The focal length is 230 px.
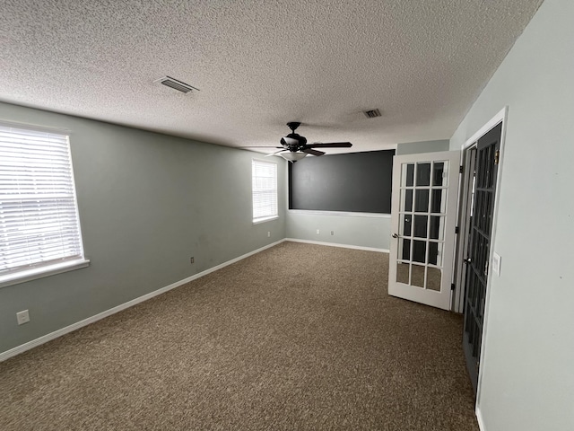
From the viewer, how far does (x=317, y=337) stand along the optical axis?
2436 mm

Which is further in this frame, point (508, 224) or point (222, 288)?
point (222, 288)

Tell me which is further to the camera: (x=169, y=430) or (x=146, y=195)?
(x=146, y=195)

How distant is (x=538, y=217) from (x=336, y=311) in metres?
2.34

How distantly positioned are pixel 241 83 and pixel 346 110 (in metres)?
1.18

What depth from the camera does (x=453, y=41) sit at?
1257 mm

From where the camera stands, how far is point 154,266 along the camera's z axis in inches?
134

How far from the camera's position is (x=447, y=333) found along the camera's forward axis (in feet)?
8.02

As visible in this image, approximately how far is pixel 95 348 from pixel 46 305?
0.72m

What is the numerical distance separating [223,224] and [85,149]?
2396 millimetres

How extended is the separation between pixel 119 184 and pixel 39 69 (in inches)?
64.1

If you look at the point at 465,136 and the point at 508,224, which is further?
the point at 465,136

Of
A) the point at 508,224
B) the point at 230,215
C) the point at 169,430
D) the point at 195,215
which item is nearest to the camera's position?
the point at 508,224

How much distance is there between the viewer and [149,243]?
3.32 m

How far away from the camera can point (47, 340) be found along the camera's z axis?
2408 mm

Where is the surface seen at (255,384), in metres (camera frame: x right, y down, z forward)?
(-0.26, 1.37, 1.86)

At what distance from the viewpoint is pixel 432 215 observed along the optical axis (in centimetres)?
283

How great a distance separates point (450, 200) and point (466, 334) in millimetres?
1441

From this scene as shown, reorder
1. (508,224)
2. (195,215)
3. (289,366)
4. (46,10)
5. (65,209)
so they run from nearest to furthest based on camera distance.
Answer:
(46,10), (508,224), (289,366), (65,209), (195,215)

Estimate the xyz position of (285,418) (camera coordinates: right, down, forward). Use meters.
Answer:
(-0.01, 1.40, 1.58)

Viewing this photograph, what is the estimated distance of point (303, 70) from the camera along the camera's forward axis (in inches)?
61.3

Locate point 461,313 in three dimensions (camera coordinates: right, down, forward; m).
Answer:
(2.15, 1.21, 2.83)

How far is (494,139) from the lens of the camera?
5.12ft
